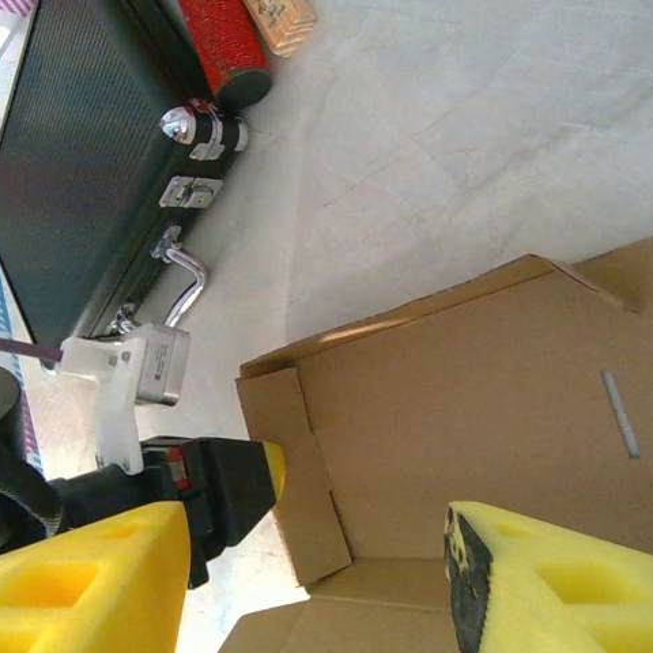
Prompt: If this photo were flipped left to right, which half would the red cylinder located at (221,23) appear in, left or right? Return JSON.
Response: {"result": "right"}

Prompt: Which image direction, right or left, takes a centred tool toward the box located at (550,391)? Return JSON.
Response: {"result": "right"}

